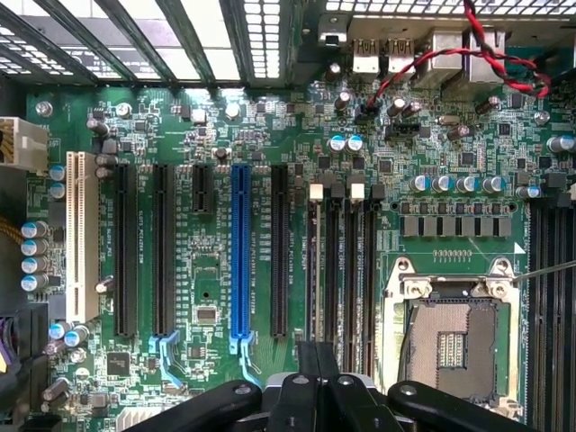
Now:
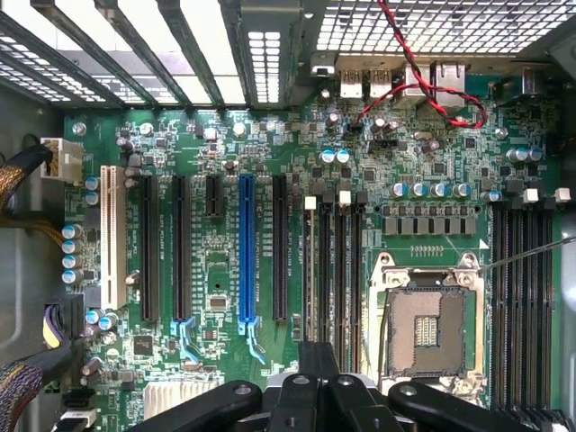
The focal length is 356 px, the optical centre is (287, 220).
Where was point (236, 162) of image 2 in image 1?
[229, 149]
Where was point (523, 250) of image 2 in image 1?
[567, 256]
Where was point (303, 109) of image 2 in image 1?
[308, 88]
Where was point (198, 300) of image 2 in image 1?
[183, 311]
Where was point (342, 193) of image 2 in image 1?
[354, 186]
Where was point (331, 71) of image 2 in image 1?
[343, 39]
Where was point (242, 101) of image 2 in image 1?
[236, 77]
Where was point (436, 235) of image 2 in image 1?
[463, 237]
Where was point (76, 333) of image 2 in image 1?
[36, 350]
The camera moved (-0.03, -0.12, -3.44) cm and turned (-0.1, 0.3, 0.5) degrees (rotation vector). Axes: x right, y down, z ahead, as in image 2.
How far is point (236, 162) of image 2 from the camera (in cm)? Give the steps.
Match in image 1: (229, 149)
Lens distortion: small
With the camera's turn undone = (229, 149) rotated by (0.1, -0.3, -0.5) degrees = (226, 149)
Disparity in y = 149 - 162 = -13 px
Pixels from centre = 149 - 220 = -71 px
Depth = (focal length * move down - pixels from centre * move ahead) / disparity = (356 * (-0.12) - (-71) * (-3.44)) / (-13) = (-42.72 - 244.24) / (-13) = -286.96 / (-13) = 22.1 cm
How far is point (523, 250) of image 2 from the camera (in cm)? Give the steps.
Match in image 1: (567, 256)
Lens distortion: small
With the camera's turn undone = (567, 256) rotated by (0.1, -0.3, -0.5) degrees = (564, 253)
Disparity in x = 564 - 523 = 41 px
Pixels from centre = 564 - 287 = 277 px
Depth = (focal length * move right - pixels from centre * move ahead) / disparity = (356 * (-0.03) - 277 * (-3.44)) / 41 = (-10.68 - (-952.88)) / 41 = 942.2 / 41 = 23.0 cm
